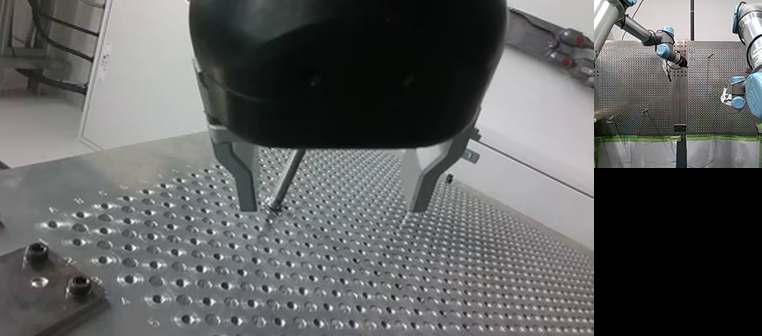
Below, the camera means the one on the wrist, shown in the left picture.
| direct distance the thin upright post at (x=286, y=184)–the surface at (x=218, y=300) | 14.6 cm |
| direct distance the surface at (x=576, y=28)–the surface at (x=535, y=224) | 82.1 cm |
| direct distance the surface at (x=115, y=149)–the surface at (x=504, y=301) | 38.5 cm |
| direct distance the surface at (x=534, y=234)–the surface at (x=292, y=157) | 48.9 cm |
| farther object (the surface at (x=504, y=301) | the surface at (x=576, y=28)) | the surface at (x=576, y=28) |
